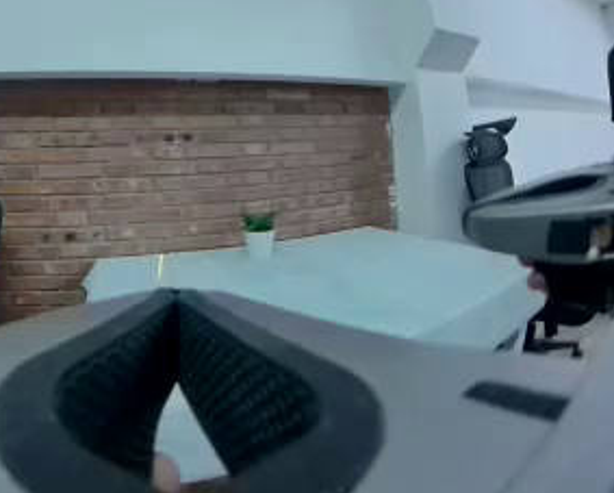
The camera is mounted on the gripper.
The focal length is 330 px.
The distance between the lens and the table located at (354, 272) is 1.04 m.
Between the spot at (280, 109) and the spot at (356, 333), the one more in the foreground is the spot at (356, 333).
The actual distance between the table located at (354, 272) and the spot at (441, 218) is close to 0.82 m.
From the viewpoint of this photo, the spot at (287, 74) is 1.15 m away.
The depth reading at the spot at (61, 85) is 0.81 m.
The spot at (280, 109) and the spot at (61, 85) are 0.89 m apart.
